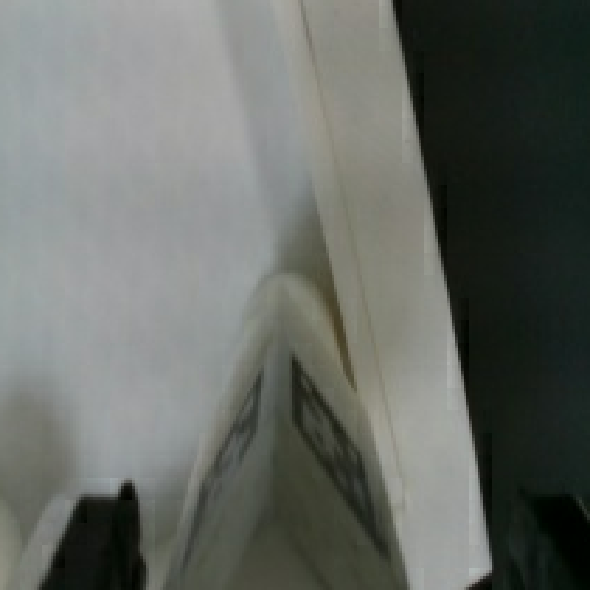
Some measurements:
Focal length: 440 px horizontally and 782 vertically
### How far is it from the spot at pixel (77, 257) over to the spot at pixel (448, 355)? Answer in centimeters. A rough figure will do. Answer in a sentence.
I'd say 11cm.

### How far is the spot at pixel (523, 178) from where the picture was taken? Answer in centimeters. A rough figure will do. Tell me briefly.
Somewhere near 14cm.

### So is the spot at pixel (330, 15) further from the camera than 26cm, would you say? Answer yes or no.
no

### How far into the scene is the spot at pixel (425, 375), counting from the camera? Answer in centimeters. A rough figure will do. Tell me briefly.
About 12cm from the camera.

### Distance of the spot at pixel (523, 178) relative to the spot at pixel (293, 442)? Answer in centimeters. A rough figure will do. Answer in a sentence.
The distance is about 11cm.

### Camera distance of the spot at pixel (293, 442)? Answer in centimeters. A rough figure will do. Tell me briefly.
7cm, roughly.

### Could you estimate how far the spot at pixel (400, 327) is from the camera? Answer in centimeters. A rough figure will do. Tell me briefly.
Maybe 12cm.

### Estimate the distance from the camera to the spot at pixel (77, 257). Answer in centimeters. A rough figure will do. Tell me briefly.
About 14cm from the camera.

